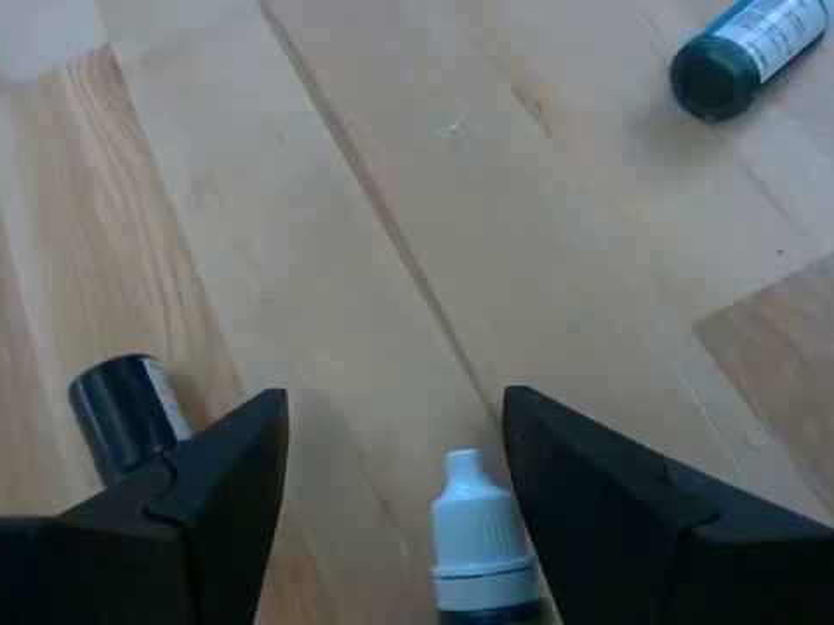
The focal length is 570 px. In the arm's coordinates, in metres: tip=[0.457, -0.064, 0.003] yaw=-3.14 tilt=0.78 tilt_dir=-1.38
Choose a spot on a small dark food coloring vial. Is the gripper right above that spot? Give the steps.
Small dark food coloring vial: pixel (767, 32)
Where the gripper would land: (402, 423)
Gap right in the image ~ 0.078 m
Gap up in the image ~ 0.071 m
Image right, in the arm's axes = (cos(yaw), sin(yaw)) = (cos(-3.14), sin(-3.14)) = (-1.000, -0.002)
Image up, in the arm's axes = (-sin(yaw), cos(yaw)) = (0.002, -1.000)
Move = gap right * image right + gap up * image up = 0.078 * (-1.000, -0.002) + 0.071 * (0.002, -1.000) = (-0.078, -0.071) m
Goal = tip + move = (0.457, -0.064) + (-0.078, -0.071) = (0.379, -0.135) m
Distance to move = sqrt((-0.078)**2 + (-0.071)**2) = 0.105 m
Lined up (within 0.02 m)? 0.105 >= 0.02, so no
